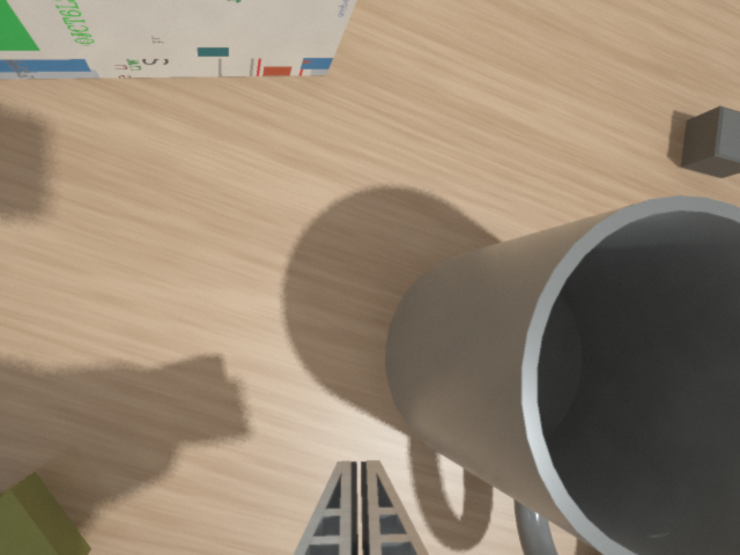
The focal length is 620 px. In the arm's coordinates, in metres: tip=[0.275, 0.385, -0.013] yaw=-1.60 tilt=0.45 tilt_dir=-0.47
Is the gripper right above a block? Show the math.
Block: at (36, 523)
Where the gripper would land: (305, 416)
Offset right in the picture ~ -0.073 m
Offset up in the picture ~ -0.021 m
Picture right, in the arm's axes = (cos(yaw), sin(yaw)) = (cos(-1.60), sin(-1.60)) = (-0.029, -1.000)
Picture up, in the arm's axes = (-sin(yaw), cos(yaw)) = (1.000, -0.029)
Move = offset right * picture right + offset up * picture up = -0.073 * (-0.029, -1.000) + (-0.021) * (1.000, -0.029) = (-0.019, 0.074) m
New position = tip + move = (0.275, 0.385) + (-0.019, 0.074) = (0.256, 0.459) m
Distance to move = sqrt((-0.019)**2 + 0.074**2) = 0.076 m
Lined up (within 0.02 m)? 0.076 >= 0.02, so no
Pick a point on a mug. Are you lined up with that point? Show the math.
Mug: at (598, 376)
Where the gripper would land: (305, 416)
Offset right in the picture ~ 0.098 m
Offset up in the picture ~ 0.011 m
Picture right, in the arm's axes = (cos(yaw), sin(yaw)) = (cos(-1.60), sin(-1.60)) = (-0.029, -1.000)
Picture up, in the arm's axes = (-sin(yaw), cos(yaw)) = (1.000, -0.029)
Move = offset right * picture right + offset up * picture up = 0.098 * (-0.029, -1.000) + 0.011 * (1.000, -0.029) = (0.008, -0.098) m
New position = tip + move = (0.275, 0.385) + (0.008, -0.098) = (0.283, 0.287) m
Distance to move = sqrt(0.008**2 + (-0.098)**2) = 0.098 m
Lined up (within 0.02 m)? 0.098 >= 0.02, so no
